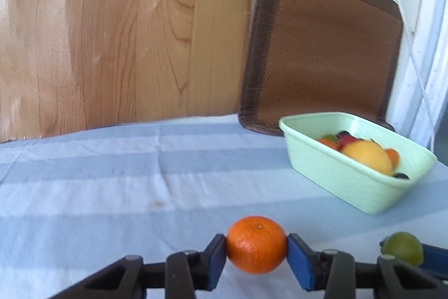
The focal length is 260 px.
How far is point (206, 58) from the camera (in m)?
0.390
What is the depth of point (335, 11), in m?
0.392
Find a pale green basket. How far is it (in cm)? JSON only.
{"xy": [359, 180], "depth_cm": 23.7}
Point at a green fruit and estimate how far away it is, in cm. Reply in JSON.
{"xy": [403, 247], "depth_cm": 15.1}
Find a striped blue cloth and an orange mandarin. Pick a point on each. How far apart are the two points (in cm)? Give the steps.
Striped blue cloth: pixel (96, 191), depth: about 22.1 cm
Orange mandarin: pixel (256, 243), depth: about 13.5 cm
Gap across the image: about 16.1 cm
Depth gap = 22.1 - 13.5 = 8.6 cm
Total distance = sqrt(gap across the image^2 + depth gap^2) = sqrt(16.1^2 + 8.6^2) = 18.3 cm
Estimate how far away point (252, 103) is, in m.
0.457
